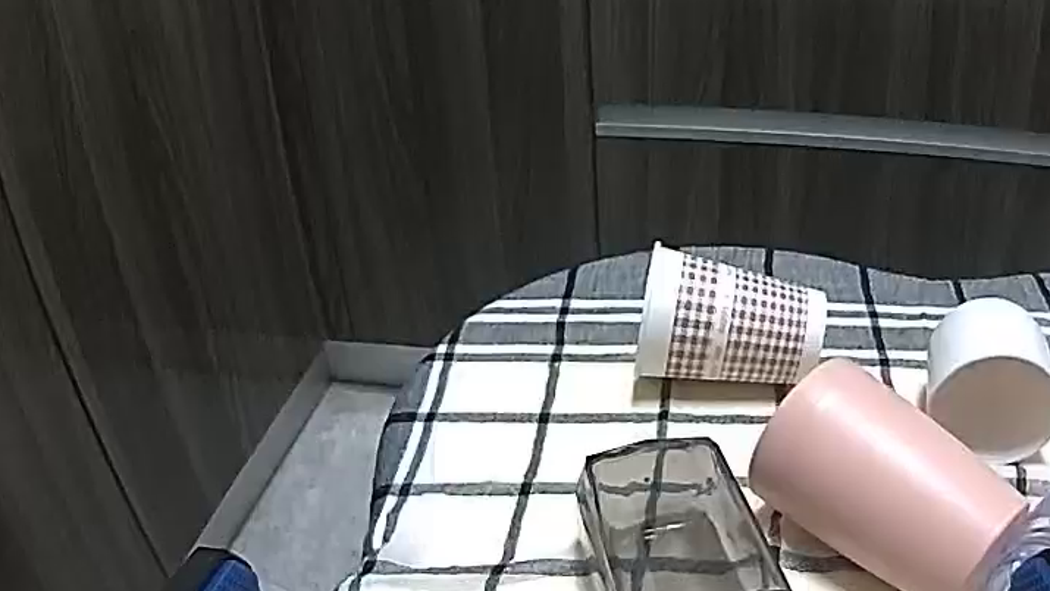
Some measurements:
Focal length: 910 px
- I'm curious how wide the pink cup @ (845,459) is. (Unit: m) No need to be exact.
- 0.07 m.
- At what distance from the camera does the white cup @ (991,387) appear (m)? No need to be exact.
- 0.40 m.
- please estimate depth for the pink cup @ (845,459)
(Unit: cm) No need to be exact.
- 35 cm.
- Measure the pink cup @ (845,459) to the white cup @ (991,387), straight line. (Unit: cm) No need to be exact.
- 10 cm.
